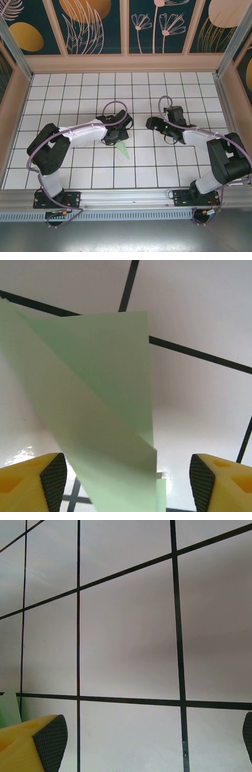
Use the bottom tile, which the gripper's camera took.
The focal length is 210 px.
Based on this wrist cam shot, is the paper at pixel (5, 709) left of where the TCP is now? yep
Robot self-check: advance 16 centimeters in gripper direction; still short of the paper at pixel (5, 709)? nope
